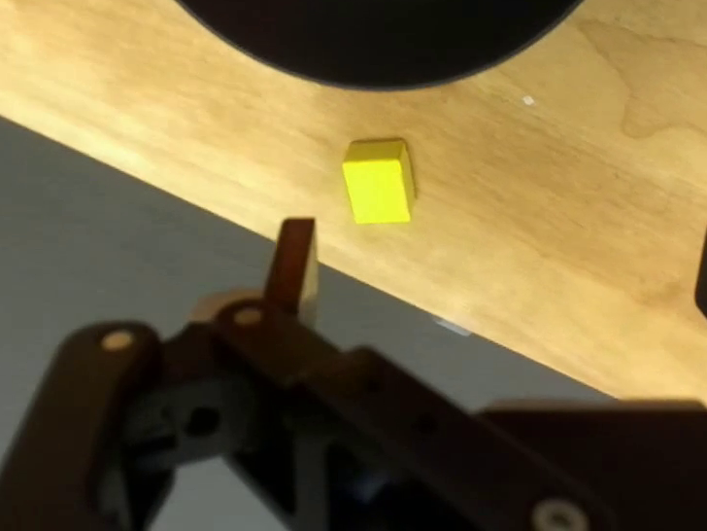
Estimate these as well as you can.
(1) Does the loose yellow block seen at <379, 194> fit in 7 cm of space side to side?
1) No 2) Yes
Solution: 2
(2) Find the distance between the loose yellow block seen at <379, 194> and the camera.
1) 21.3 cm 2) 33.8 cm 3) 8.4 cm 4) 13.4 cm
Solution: 2
